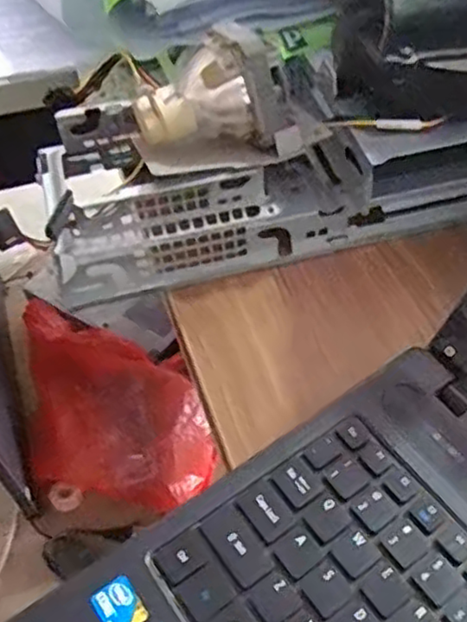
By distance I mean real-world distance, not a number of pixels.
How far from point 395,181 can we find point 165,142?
0.138m

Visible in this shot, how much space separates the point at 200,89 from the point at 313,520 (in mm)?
234

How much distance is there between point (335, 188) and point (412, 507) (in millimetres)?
196

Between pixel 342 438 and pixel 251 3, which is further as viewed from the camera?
pixel 251 3

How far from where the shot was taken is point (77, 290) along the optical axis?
0.396m

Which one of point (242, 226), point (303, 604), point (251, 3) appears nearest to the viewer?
point (303, 604)

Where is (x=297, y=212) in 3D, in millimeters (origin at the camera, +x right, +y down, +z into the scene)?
(38, -59, 402)

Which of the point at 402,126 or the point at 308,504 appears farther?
the point at 402,126

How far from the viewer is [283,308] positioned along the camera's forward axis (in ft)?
1.414

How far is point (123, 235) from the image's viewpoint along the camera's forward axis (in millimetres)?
392

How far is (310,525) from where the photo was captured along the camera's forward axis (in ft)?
0.941

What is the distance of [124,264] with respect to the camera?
39.5cm

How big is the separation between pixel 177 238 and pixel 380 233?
0.421 feet

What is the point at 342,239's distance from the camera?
41.8cm

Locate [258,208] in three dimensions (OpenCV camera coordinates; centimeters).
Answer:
(1.5, -6.1, 40.0)

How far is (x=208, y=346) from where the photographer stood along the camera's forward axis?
1.403 feet

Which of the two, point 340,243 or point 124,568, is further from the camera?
point 340,243

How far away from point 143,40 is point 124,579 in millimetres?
351

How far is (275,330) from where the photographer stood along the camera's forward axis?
0.435 meters

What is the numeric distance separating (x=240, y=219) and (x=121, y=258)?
72 mm

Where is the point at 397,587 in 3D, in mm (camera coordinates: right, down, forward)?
(66, 112, 267)

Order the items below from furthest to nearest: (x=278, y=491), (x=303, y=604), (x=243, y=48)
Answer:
1. (x=243, y=48)
2. (x=278, y=491)
3. (x=303, y=604)

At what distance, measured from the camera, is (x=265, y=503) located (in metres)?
0.293
